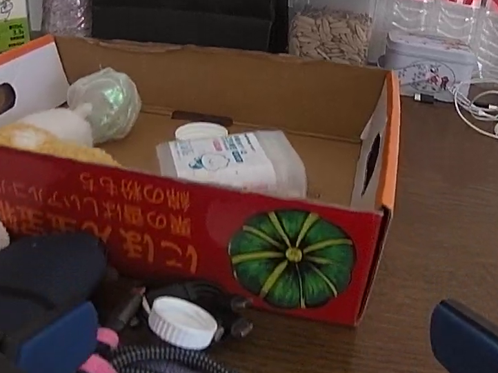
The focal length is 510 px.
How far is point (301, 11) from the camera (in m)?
0.595
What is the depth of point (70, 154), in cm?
28.8
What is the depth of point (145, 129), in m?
0.447
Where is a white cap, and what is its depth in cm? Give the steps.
Position in the image: (181, 323)
Endpoints: (149, 311), (214, 335)
Size in the image = √((214 - 149)² + (335 - 311)²) = 69 px
Physical size ≈ 3.0 cm
Distance = focal length · physical size / size in the image = 510 · 3.0 / 69 = 22.2 cm
